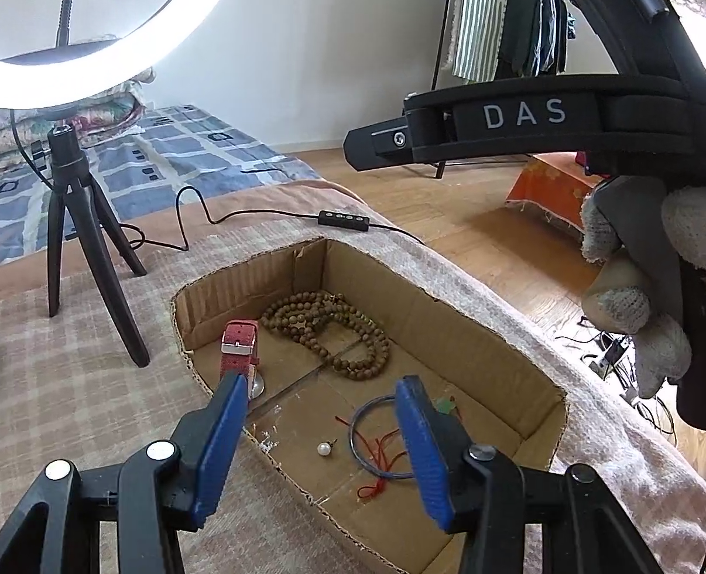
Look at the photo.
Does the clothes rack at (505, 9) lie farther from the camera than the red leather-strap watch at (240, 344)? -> yes
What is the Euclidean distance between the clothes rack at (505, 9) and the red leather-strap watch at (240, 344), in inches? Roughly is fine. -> 92 inches
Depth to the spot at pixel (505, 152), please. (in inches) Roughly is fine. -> 3 inches
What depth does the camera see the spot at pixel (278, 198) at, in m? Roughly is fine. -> 0.53 metres
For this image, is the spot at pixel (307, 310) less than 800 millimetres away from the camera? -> yes
